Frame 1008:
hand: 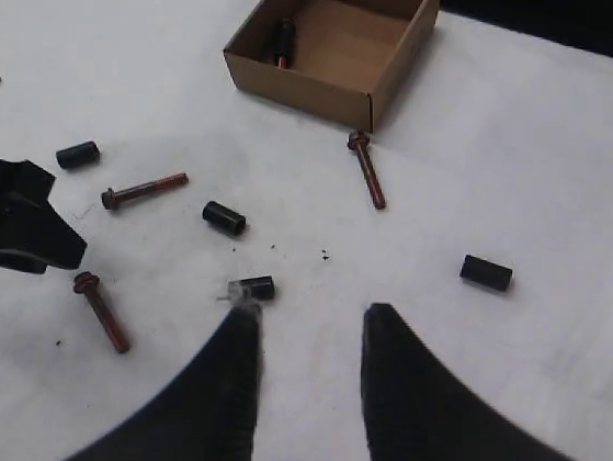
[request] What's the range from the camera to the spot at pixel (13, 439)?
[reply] 40.1cm.
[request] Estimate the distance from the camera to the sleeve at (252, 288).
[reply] 42.0cm.
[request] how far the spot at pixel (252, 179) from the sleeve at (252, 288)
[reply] 10.8cm.
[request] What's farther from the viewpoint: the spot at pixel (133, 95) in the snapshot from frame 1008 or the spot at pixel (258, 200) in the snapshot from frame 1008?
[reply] The spot at pixel (133, 95) in the snapshot from frame 1008.
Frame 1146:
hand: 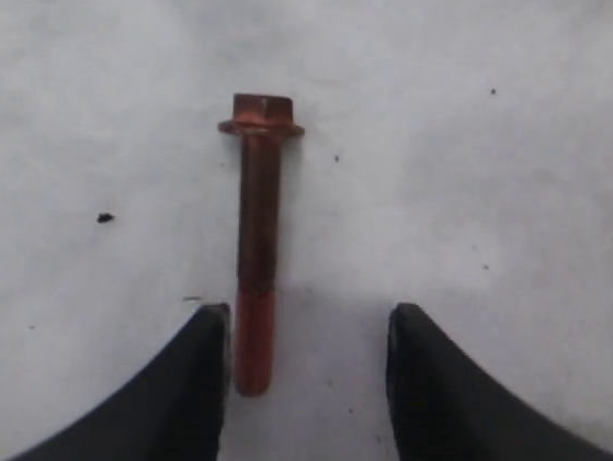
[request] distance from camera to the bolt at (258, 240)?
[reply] 13.1cm.
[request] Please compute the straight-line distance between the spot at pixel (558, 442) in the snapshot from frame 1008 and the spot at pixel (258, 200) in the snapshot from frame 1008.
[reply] 28.3cm.
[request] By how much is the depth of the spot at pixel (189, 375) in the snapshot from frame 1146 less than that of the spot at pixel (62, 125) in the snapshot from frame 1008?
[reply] 44.7cm.
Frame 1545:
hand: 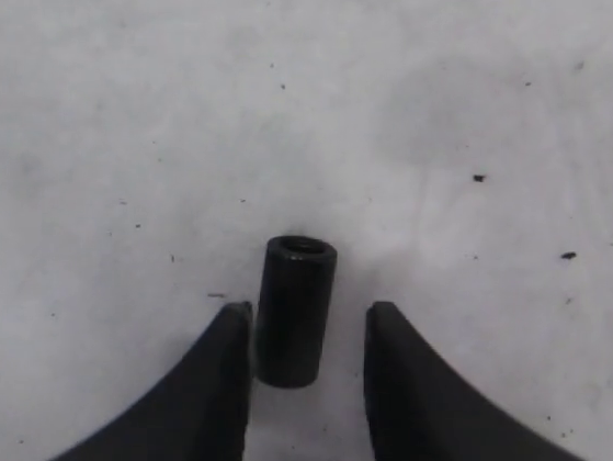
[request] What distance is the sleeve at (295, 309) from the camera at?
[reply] 11.9cm.
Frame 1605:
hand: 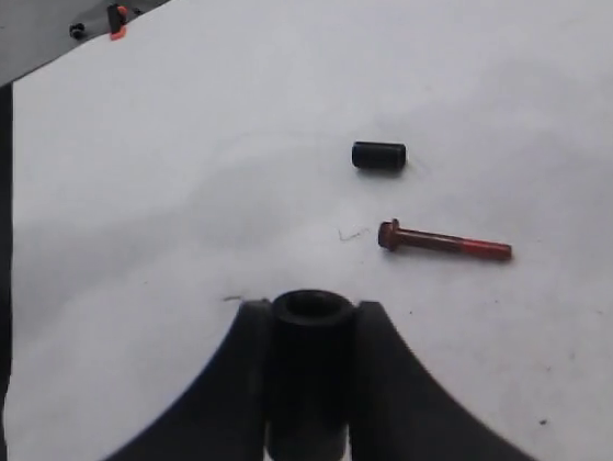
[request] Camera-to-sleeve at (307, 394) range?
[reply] 11.2cm.
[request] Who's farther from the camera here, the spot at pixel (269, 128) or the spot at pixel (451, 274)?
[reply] The spot at pixel (269, 128).
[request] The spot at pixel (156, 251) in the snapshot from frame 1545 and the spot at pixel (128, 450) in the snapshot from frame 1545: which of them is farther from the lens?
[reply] The spot at pixel (156, 251) in the snapshot from frame 1545.
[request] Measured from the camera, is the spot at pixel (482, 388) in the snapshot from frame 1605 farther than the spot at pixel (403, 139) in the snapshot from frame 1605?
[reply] No.
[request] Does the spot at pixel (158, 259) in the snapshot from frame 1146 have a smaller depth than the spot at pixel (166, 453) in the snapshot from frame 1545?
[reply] No.
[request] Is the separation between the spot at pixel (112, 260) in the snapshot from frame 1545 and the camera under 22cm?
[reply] Yes.
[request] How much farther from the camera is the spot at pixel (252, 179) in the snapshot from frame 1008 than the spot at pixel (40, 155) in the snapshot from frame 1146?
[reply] 34.8cm.
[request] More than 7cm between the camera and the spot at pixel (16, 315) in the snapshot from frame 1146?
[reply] Yes.
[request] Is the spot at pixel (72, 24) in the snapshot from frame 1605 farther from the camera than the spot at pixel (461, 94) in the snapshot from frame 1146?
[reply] Yes.
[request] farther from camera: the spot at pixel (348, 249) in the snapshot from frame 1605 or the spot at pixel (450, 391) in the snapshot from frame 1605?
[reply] The spot at pixel (348, 249) in the snapshot from frame 1605.
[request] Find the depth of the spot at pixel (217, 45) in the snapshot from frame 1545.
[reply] 12.8cm.
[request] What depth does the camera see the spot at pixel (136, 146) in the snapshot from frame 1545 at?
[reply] 13.5cm.
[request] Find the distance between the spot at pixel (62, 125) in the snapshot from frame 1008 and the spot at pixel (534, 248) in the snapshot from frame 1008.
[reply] 44.9cm.
